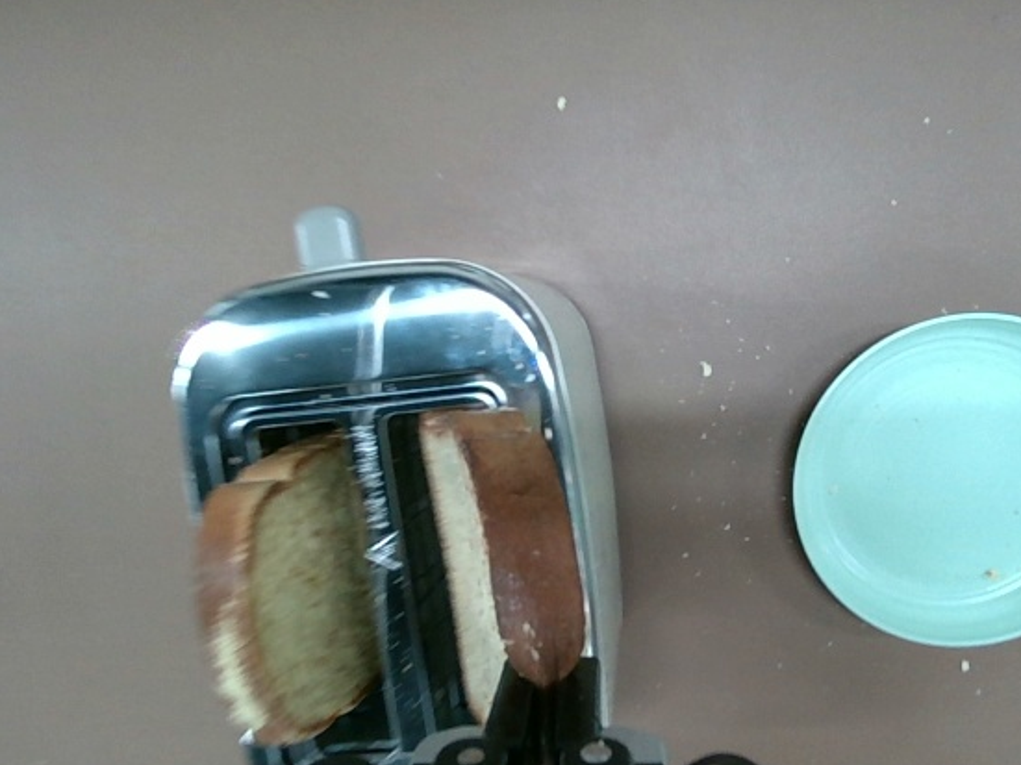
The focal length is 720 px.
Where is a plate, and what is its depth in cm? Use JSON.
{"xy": [970, 460], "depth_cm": 43.0}
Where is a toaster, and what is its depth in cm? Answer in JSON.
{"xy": [356, 345], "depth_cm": 26.1}
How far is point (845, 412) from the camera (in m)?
0.423
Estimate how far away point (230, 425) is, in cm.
27.1
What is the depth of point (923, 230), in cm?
41.8
